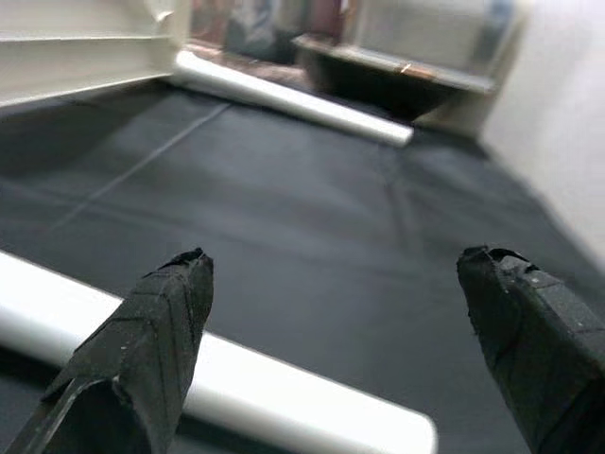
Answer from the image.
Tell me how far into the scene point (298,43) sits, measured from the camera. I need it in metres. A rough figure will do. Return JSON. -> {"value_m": 0.83}
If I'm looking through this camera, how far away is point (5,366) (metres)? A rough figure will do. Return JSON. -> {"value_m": 0.16}
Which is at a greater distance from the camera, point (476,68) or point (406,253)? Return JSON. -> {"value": "point (476,68)"}
